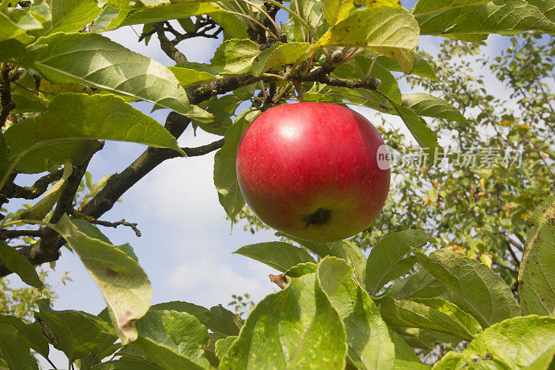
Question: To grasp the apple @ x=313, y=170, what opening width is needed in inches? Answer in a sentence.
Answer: I'd put it at 3.1 inches.

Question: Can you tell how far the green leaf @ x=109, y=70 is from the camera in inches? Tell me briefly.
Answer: Somewhere near 12.2 inches.

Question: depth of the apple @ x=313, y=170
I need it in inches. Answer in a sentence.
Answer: The apple @ x=313, y=170 sits about 13.5 inches away.

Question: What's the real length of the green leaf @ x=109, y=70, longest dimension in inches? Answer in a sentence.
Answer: I'd say 3.3 inches.

